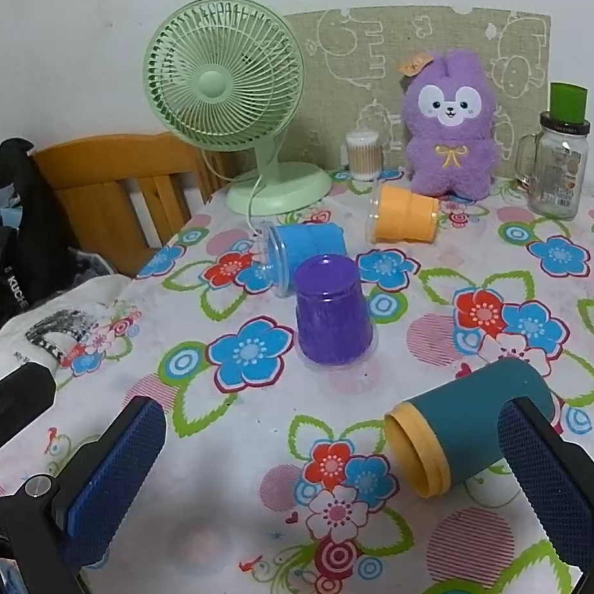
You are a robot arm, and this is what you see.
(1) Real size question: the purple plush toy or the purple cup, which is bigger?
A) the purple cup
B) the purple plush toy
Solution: B) the purple plush toy
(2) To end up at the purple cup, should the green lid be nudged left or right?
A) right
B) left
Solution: B) left
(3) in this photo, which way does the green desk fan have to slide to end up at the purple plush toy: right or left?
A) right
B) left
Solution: A) right
